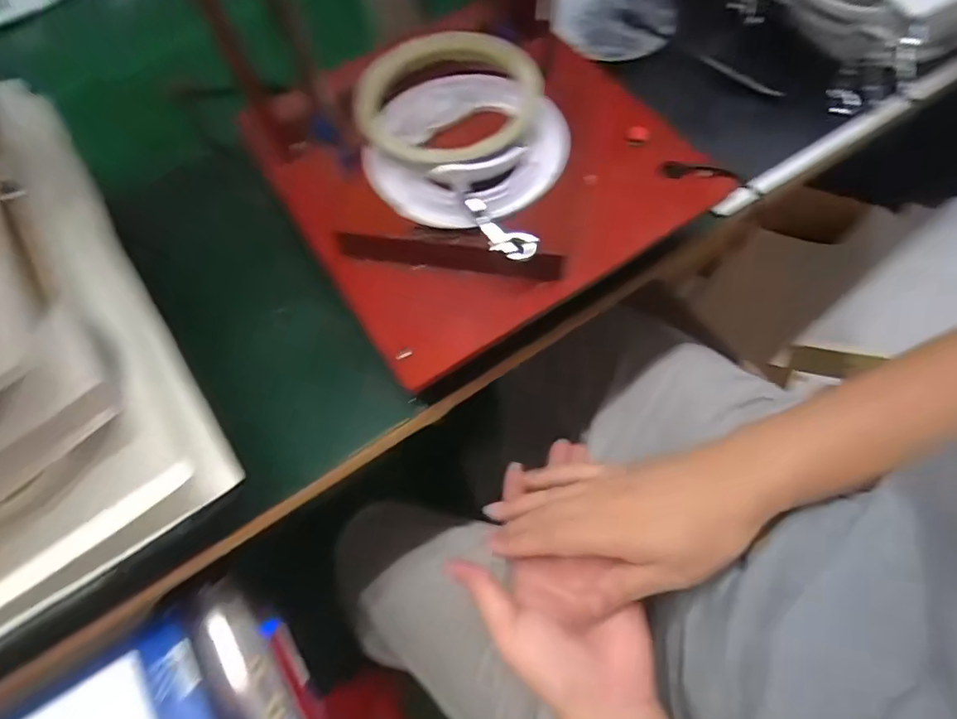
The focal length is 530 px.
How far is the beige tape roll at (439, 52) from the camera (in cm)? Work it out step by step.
Edges: (352, 98), (542, 98)
Actual size ≈ 13.2 cm
Size in the image = 542 - 352 = 190 px
Distance from the camera = focal length · actual size / size in the image = 530 · 13.2 / 190 = 36.8 cm
